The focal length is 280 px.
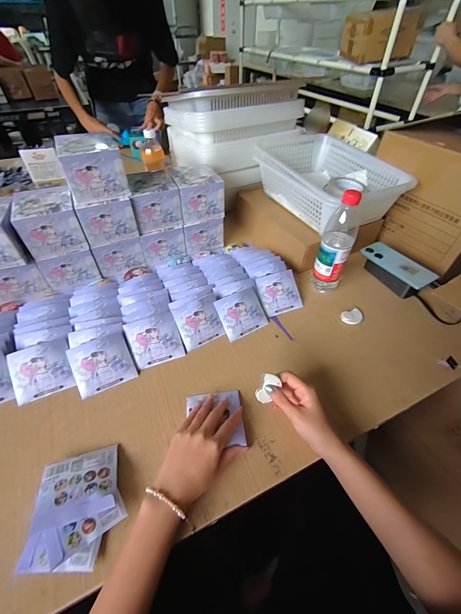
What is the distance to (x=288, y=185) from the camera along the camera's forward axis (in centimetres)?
65.2

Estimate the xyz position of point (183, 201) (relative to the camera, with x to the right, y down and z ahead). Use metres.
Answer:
(-0.105, -0.237, 0.619)

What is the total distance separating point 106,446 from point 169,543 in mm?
162

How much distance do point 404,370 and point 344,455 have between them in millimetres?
231

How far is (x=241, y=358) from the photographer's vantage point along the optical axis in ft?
1.701

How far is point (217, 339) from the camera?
0.540 metres

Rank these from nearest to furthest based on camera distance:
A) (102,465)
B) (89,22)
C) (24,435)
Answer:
(102,465) → (24,435) → (89,22)

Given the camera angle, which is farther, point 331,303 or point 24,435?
point 331,303

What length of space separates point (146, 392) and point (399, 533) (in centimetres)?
39.1

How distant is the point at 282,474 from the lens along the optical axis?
0.387 metres

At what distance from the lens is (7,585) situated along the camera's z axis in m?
0.314

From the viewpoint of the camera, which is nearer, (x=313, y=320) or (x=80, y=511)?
(x=80, y=511)

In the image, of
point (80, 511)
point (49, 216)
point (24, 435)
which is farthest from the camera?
point (49, 216)

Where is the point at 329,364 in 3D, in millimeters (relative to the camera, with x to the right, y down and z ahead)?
(180, 105, 502)

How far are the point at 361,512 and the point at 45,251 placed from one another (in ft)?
2.262

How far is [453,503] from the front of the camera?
75.9cm

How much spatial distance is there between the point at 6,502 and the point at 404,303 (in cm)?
77.2

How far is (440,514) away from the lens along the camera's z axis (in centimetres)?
79.6

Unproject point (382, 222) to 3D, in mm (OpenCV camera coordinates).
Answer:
(398, -224, 724)

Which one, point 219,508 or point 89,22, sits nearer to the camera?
point 219,508

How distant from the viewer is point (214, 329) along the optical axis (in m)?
0.540

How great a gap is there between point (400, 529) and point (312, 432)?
5.35 inches

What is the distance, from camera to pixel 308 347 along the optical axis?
53.2 cm
